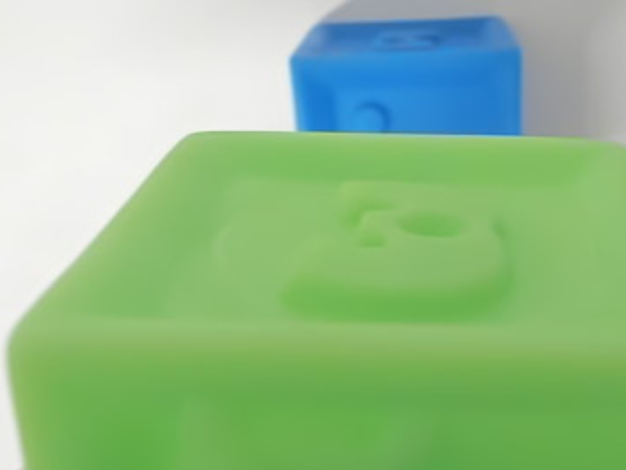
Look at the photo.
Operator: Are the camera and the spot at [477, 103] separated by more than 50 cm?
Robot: no
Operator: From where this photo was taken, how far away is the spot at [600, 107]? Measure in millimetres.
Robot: 250 mm
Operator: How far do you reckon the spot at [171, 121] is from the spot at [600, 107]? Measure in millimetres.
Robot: 125 mm
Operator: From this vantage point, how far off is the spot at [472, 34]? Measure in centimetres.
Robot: 22.8 cm
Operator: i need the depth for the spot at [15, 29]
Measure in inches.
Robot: 10.4 in
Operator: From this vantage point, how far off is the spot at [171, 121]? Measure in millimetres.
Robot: 267 mm
